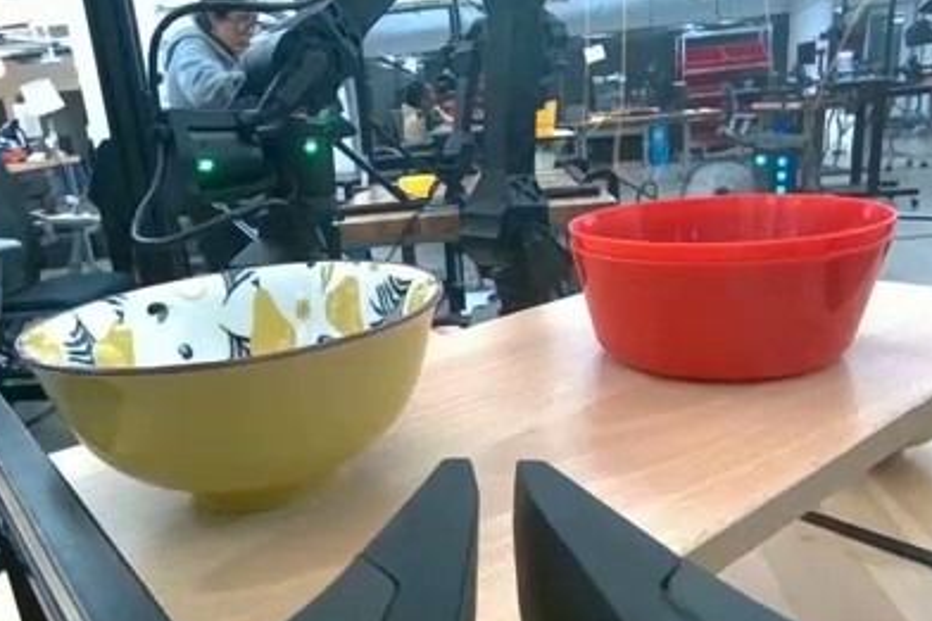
Q: Does a 5.5 in opening suffice to grasp the patterned yellow bowl located at (231, 374) across its width? Answer yes or no.
A: yes
Q: Compute the depth of the patterned yellow bowl located at (231, 374) in camera coordinates.
A: about 6.7 in
Q: What depth would a depth sensor at the camera report for the red bowl located at (733, 279)?
A: about 10.1 in
